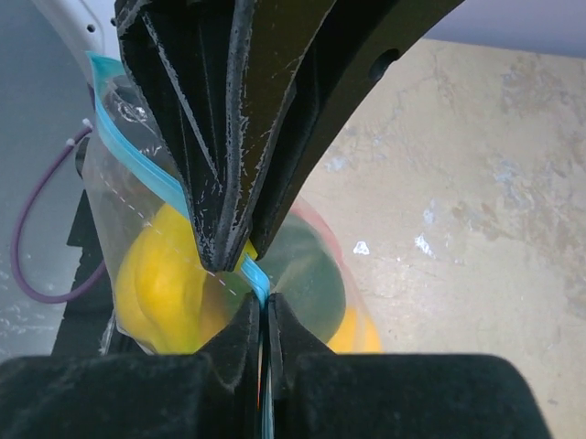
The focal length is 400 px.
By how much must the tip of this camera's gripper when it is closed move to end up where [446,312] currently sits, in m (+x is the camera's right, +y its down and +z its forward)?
(0.169, 0.068, 0.272)

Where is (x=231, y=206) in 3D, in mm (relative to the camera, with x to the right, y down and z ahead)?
(-17, -4, 110)

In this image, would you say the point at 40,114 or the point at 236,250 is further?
the point at 40,114

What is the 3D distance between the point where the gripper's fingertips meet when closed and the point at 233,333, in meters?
0.053

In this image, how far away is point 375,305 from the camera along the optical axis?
0.414 m

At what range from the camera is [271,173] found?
0.381 ft

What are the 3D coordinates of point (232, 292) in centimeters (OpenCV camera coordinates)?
(-2.6, 3.1, 16.6)

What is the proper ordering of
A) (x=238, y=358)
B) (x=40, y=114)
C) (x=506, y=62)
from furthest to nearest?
(x=506, y=62) > (x=40, y=114) > (x=238, y=358)

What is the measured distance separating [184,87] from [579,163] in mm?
570

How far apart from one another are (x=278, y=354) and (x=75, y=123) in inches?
18.64

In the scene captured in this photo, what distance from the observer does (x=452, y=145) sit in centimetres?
50.9

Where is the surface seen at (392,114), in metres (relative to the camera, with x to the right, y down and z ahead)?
(0.127, -0.135, 0.520)

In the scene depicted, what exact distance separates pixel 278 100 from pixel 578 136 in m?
0.589

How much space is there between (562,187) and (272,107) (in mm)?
529

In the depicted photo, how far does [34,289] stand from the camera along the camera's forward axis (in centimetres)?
37.4

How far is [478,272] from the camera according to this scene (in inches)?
17.41

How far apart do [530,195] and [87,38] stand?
494 millimetres

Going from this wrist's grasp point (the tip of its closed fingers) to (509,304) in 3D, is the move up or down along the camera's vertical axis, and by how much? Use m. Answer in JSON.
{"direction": "down", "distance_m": 0.062}

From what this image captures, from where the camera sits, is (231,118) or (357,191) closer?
(231,118)

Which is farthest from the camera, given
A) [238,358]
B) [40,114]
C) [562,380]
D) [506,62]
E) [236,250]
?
[506,62]

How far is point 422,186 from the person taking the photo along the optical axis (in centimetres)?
48.0

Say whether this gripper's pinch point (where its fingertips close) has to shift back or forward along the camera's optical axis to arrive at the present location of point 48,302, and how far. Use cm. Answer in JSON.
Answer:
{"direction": "forward", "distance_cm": 21.7}

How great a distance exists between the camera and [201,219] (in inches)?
4.89

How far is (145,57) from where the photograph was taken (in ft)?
0.384

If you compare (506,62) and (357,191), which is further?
(506,62)

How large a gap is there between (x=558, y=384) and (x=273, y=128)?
1.462ft

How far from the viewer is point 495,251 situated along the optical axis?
454mm
